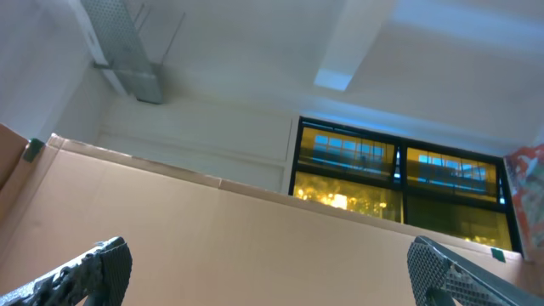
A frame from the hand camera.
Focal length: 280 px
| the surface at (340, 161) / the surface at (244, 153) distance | 3.1 feet |
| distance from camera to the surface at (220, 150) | 8.5 feet |
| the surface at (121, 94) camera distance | 9.0 feet |
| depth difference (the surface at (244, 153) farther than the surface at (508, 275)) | 5.6 feet |
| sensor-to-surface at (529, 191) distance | 7.6 feet |
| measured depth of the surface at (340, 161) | 8.8 feet |
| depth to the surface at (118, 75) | 8.3 feet |
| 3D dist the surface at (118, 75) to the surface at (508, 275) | 9.7 feet |
